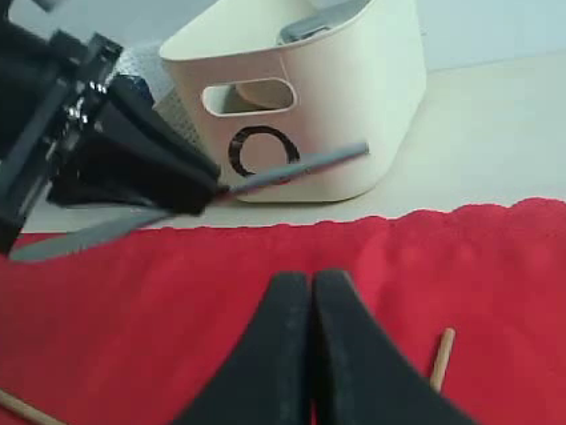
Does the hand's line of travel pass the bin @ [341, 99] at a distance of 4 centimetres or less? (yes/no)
no
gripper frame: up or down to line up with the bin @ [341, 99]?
down
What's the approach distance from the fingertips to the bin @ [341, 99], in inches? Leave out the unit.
14.5
